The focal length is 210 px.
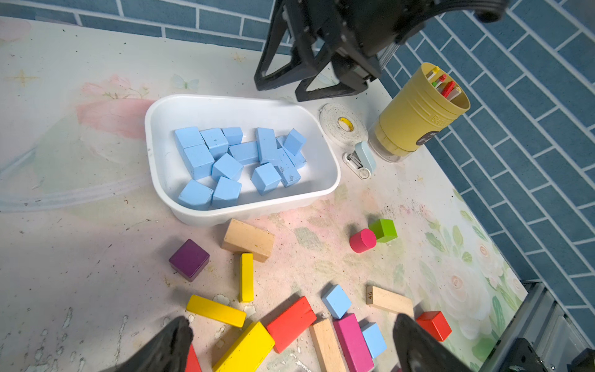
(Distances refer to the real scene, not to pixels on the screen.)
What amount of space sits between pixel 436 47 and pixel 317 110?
1.393 ft

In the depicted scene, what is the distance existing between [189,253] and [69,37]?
1.237ft

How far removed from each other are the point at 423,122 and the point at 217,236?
0.408 metres

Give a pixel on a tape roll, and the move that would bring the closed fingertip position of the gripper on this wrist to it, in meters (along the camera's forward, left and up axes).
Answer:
(343, 124), offset (0.378, -0.119, 0.208)

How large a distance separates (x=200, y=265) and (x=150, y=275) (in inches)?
2.27

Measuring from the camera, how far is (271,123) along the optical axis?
0.345 metres

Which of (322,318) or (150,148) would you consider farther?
(322,318)

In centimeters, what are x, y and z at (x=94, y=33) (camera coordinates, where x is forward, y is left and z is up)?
(33.8, 31.8, 25.3)

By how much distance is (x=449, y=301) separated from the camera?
0.376m

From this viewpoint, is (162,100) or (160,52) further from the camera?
(160,52)

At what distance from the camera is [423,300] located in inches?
13.89

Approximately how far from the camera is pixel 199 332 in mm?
220

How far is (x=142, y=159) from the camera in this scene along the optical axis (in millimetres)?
277

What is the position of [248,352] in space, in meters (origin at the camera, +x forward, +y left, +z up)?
(0.207, 0.042, -0.142)

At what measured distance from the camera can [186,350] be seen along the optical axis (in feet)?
0.290

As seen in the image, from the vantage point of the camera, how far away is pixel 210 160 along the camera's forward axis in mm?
278

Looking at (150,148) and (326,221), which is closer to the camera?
(150,148)

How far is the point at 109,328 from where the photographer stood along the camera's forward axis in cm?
19.8
